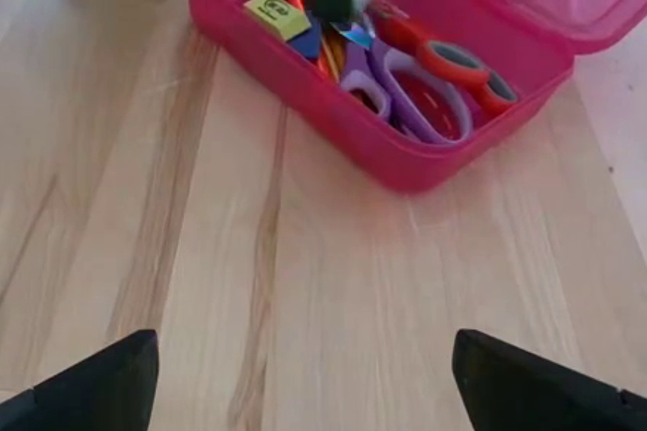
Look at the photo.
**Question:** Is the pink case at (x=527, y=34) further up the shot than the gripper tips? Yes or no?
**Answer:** yes

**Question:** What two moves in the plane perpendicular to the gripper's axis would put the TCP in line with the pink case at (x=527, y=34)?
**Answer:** 0.148 m right / 0.085 m up

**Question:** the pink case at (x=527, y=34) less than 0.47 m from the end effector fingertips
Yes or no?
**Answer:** yes

